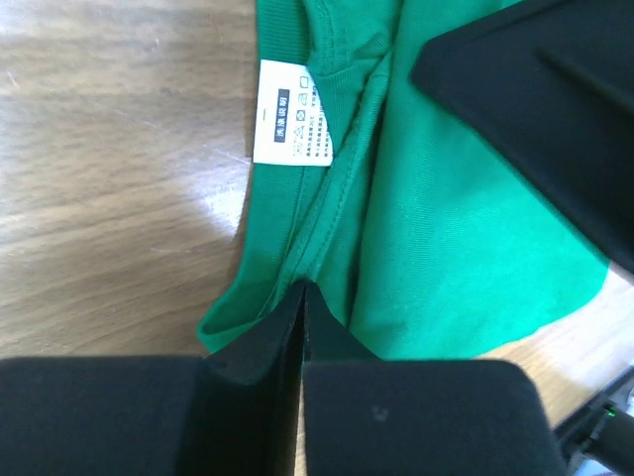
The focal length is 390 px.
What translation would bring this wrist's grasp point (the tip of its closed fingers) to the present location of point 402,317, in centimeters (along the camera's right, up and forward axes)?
(4.0, -1.4, 1.0)

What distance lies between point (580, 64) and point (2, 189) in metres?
0.137

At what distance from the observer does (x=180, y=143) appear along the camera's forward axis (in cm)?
11.4

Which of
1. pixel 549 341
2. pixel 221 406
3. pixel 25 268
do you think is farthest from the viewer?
pixel 549 341

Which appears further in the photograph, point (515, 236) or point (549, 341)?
point (549, 341)

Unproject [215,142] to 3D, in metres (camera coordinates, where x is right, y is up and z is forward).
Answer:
(-0.032, 0.031, 0.119)

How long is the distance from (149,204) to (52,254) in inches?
1.13

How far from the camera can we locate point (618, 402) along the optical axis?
0.444 m

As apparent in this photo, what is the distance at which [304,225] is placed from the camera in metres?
0.138

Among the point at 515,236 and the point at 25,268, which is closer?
the point at 25,268

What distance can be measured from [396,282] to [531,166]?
70 millimetres

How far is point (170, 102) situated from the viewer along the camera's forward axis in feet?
0.358

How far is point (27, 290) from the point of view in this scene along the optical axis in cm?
10.5

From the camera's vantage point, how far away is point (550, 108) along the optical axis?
87mm

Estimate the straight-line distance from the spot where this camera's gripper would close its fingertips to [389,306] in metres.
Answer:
0.035

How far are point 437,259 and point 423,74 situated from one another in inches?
2.90

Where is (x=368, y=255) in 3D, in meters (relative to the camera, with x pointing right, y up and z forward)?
(0.018, -0.004, 0.149)

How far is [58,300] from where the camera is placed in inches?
4.36

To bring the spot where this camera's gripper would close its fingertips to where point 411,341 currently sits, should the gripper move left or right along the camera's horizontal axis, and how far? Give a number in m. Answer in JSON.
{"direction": "right", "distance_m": 0.046}

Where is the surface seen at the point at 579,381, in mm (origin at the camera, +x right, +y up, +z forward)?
(266, -141, 393)

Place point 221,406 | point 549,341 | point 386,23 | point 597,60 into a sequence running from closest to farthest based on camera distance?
point 221,406
point 597,60
point 386,23
point 549,341

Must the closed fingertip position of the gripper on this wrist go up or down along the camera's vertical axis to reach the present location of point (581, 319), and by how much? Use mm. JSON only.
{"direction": "down", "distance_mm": 51}

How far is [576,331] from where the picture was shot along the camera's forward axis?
34.2 centimetres

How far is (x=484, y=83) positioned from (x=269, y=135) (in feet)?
0.209

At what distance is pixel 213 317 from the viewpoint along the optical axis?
0.447ft
